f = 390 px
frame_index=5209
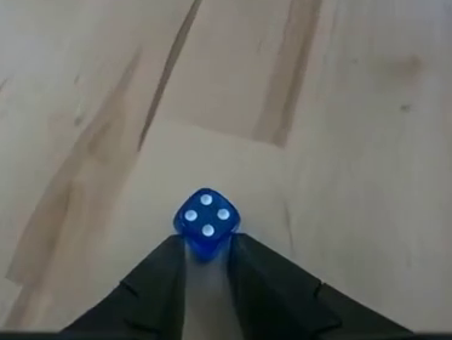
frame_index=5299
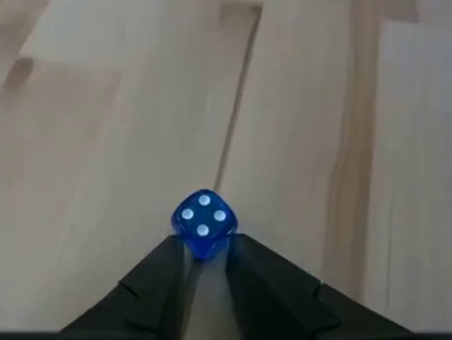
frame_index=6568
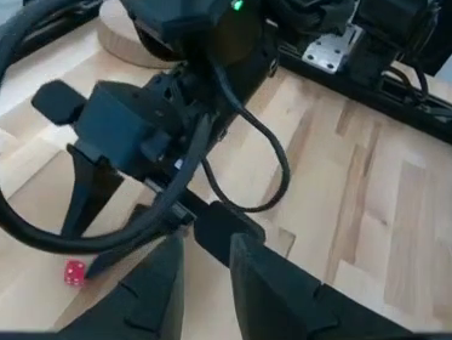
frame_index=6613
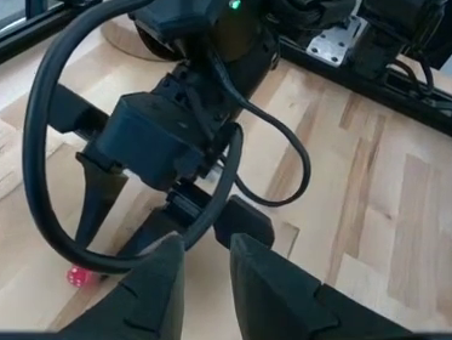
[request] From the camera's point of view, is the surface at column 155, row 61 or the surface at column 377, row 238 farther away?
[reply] the surface at column 155, row 61
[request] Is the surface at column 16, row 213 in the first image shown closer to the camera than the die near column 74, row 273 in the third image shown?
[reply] yes
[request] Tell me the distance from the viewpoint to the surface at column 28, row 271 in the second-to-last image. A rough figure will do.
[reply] ~27 cm
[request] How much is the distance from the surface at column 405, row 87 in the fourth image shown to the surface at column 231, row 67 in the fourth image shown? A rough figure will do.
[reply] ~41 cm
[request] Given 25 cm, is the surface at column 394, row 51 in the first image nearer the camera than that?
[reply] yes
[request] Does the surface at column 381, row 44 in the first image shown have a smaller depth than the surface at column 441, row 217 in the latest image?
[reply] yes
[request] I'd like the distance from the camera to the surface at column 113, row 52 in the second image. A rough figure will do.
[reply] ~14 cm
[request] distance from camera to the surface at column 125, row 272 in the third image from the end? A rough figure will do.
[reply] ~10 cm
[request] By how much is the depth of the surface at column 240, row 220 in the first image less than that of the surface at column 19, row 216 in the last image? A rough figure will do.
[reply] 19 cm
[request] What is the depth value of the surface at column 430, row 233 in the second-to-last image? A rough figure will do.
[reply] ~43 cm
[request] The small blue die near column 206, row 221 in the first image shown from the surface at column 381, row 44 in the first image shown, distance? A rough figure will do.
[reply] ~9 cm
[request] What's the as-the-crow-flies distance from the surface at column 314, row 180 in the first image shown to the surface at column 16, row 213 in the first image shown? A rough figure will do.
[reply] ~9 cm
